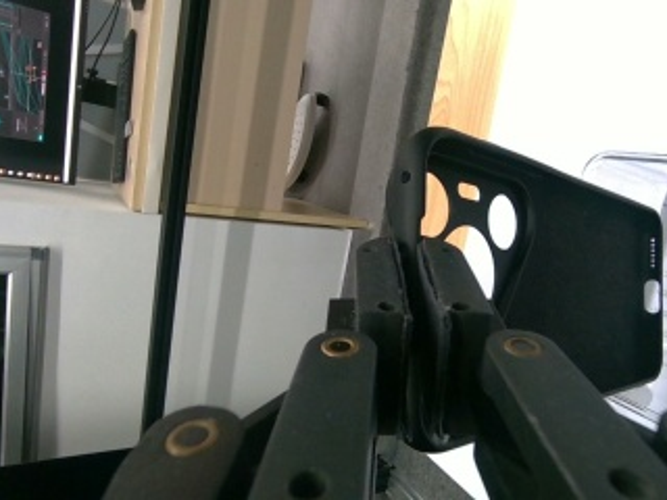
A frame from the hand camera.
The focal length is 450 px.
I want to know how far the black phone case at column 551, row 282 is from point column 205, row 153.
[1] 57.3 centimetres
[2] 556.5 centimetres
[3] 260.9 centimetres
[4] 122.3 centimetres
[4] 122.3 centimetres
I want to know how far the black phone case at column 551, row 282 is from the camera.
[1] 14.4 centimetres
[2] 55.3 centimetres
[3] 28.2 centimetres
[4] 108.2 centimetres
[1] 14.4 centimetres
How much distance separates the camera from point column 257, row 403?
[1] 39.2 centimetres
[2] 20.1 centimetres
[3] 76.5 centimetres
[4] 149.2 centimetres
[4] 149.2 centimetres
